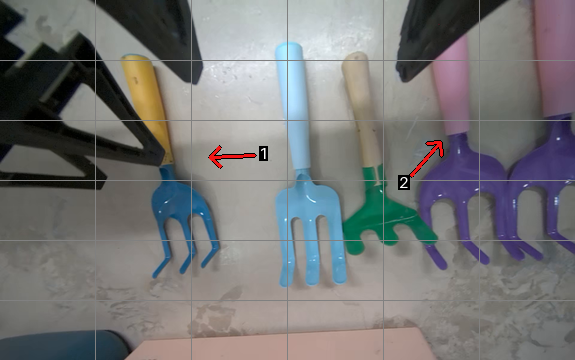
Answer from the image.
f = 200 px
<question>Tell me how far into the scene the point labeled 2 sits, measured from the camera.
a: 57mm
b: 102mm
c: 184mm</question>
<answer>c</answer>
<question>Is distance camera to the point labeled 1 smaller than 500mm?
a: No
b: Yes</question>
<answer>b</answer>
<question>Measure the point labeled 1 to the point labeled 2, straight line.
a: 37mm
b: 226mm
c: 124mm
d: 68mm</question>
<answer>b</answer>
